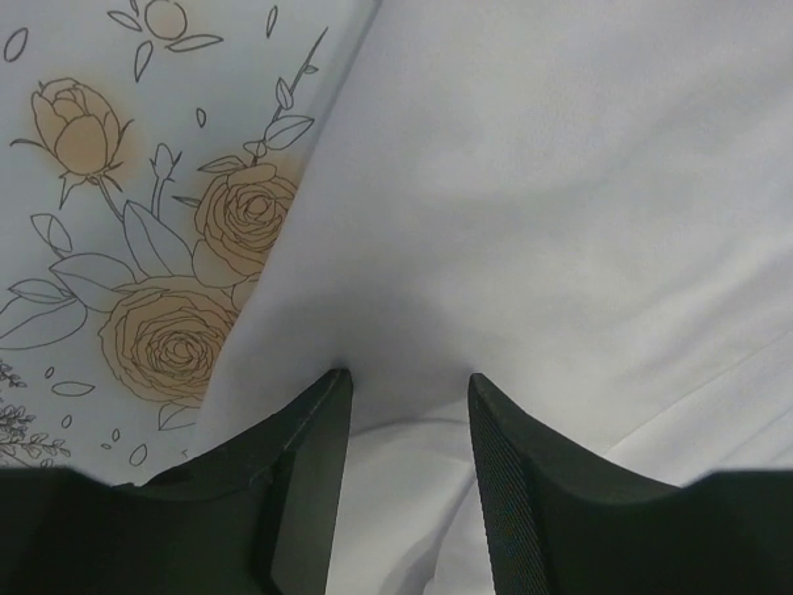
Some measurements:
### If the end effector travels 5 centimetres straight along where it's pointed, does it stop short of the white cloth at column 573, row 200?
No

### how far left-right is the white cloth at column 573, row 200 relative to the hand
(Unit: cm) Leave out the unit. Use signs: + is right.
+4.4

